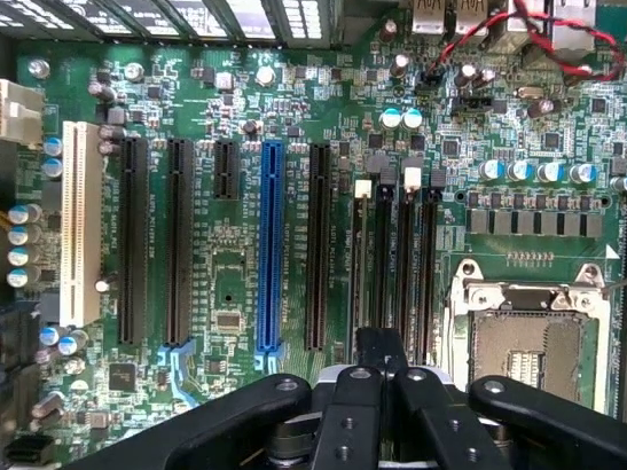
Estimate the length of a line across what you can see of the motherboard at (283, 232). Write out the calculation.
Physical size ≈ 27.1 cm
Endpoints: (15, 254), (626, 206)
Size in pixels = √((626 − 15)² + (254 − 206)²) = 613 px
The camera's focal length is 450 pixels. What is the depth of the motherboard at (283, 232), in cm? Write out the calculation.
Depth = focal length × physical size / size in pixels = 450 × 27.1 / 613 = 19.9 cm
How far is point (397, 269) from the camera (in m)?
0.200
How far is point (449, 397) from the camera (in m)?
0.101
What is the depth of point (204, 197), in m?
0.202
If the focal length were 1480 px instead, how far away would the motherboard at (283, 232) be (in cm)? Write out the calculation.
Depth = focal length × physical size / size in pixels = 1480 × 27.1 / 613 = 65.4 cm
